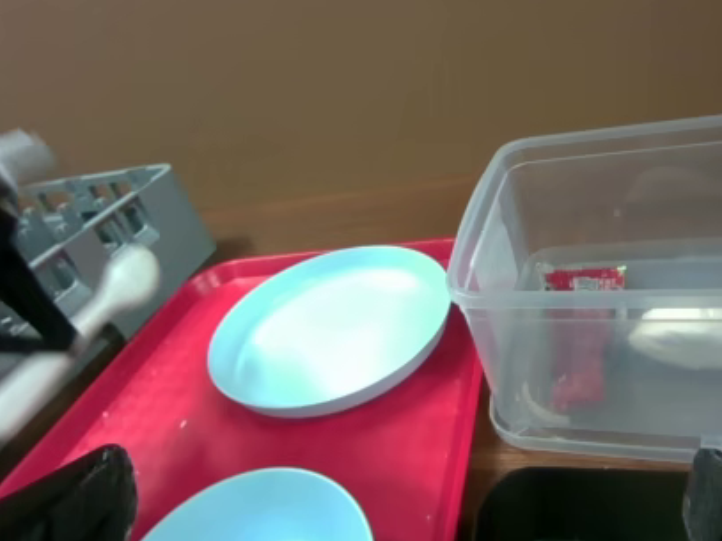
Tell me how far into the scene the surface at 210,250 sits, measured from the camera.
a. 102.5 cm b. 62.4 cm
b. 62.4 cm
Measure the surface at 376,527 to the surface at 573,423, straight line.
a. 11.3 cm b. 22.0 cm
a. 11.3 cm
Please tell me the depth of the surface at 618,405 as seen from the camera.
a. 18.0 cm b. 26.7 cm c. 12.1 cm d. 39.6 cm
b. 26.7 cm
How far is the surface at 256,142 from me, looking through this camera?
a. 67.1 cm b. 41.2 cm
a. 67.1 cm
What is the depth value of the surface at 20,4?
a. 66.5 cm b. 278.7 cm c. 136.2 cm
a. 66.5 cm
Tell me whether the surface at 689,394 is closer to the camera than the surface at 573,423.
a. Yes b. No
a. Yes
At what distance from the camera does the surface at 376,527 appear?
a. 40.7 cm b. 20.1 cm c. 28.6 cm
c. 28.6 cm
